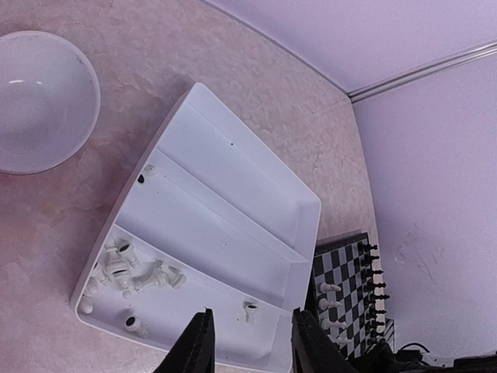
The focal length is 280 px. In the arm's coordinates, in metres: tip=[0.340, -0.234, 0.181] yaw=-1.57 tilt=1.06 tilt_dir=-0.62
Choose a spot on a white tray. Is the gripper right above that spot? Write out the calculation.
White tray: pixel (223, 213)
Where the gripper would land: (111, 292)
Offset right in the image ≈ 0.123 m
Offset up in the image ≈ 0.092 m
Image right, in the arm's axes = (cos(yaw), sin(yaw)) = (cos(-1.57), sin(-1.57)) = (0.001, -1.000)
Image up, in the arm's axes = (-sin(yaw), cos(yaw)) = (1.000, 0.001)
Move = offset right × image right + offset up × image up = 0.123 × (0.001, -1.000) + 0.092 × (1.000, 0.001) = (0.092, -0.123) m
Goal = tip + move = (0.340, -0.234) + (0.092, -0.123) = (0.432, -0.357) m
Length of the move = √(0.092² + (-0.123)²) = 0.154 m
Lined up (within 0.02 m)? 0.154 ≥ 0.02, so no
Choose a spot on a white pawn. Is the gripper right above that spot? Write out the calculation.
White pawn: pixel (324, 303)
Where the gripper would land: (111, 292)
Offset right in the image ≈ 0.319 m
Offset up in the image ≈ -0.029 m
Image right, in the arm's axes = (cos(yaw), sin(yaw)) = (cos(-1.57), sin(-1.57)) = (0.001, -1.000)
Image up, in the arm's axes = (-sin(yaw), cos(yaw)) = (1.000, 0.001)
Move = offset right × image right + offset up × image up = 0.319 × (0.001, -1.000) + (-0.029) × (1.000, 0.001) = (-0.029, -0.319) m
Goal = tip + move = (0.340, -0.234) + (-0.029, -0.319) = (0.311, -0.553) m
Length of the move = √((-0.029)² + (-0.319)²) = 0.320 m
Lined up (within 0.02 m)? 0.320 ≥ 0.02, so no
